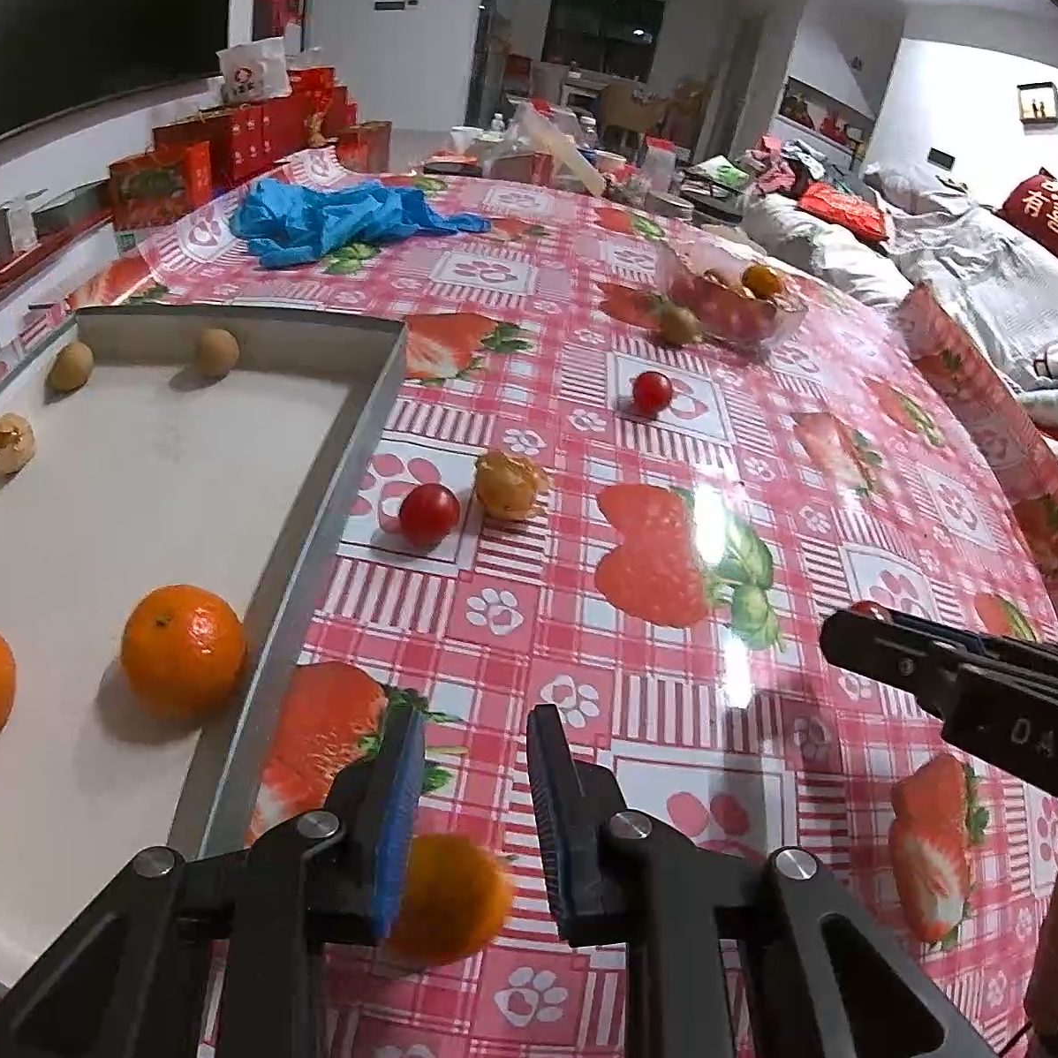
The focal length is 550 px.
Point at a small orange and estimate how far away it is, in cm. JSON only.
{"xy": [453, 896], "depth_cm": 10.0}
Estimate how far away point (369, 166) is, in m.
2.07
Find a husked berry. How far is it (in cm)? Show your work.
Pixel: (510, 483)
Opposite edges: (474, 481), (541, 496)
Size in the image = sqrt((541 - 474)**2 + (496 - 481)**2) = 69 px
Physical size ~ 2.5 cm
Distance from the camera = focal length * physical size / size in the image = 550 * 2.5 / 69 = 19.9 cm
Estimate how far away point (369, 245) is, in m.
0.37
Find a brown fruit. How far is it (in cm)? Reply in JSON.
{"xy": [680, 324], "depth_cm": 31.3}
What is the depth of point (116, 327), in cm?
23.4
